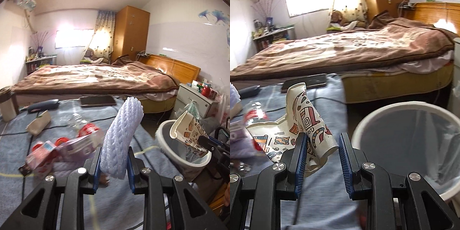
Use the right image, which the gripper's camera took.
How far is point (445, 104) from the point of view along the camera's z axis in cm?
93.4

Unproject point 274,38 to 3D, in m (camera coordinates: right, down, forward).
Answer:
(-1.215, -1.347, 2.261)

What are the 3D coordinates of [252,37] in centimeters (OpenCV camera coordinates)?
(-161.8, -138.7, 210.1)

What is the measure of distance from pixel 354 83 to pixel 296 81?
38.9cm

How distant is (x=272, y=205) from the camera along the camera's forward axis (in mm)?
51

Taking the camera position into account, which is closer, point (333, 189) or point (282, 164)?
point (282, 164)

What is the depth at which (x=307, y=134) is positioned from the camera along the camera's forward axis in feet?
0.386

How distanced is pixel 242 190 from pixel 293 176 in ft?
0.096

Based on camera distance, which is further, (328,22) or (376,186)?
(328,22)

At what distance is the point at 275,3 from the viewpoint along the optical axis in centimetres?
210.8

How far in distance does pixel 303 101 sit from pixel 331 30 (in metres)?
2.643

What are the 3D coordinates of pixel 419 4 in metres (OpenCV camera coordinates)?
(0.992, -1.291, 1.336)

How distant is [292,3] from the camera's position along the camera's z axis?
7.158 ft

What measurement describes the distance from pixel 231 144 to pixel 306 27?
2.890 m

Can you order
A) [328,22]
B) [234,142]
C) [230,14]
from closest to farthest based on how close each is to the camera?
[234,142] → [230,14] → [328,22]

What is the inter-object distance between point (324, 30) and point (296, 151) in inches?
115.95

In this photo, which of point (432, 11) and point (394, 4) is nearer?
point (432, 11)

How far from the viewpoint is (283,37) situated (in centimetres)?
229.3

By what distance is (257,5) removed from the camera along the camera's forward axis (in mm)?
2035

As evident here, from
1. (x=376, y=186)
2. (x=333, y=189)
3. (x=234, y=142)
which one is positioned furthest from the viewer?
(x=234, y=142)

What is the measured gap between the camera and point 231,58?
5.236 feet

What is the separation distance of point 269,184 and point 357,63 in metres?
0.804

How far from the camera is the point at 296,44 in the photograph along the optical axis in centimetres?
158.0
